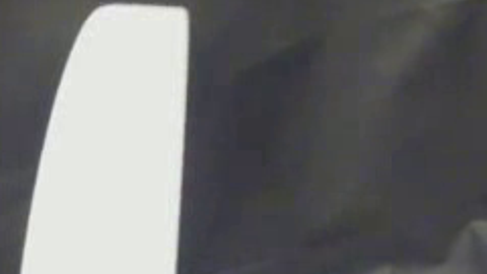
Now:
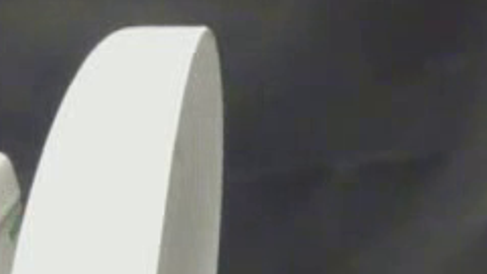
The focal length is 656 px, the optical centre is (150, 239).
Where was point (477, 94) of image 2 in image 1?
out of view
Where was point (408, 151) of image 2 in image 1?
[275, 48]
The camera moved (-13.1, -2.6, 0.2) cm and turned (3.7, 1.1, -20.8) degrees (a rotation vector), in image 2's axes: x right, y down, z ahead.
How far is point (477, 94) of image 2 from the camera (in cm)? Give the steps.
Match in image 1: out of view, so can't triangulate
Depth by eye ≈ 85.4 cm
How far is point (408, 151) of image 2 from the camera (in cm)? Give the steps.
Match in image 1: (275, 48)
Lens distortion: too large to triangulate
Depth by eye ≈ 91.2 cm
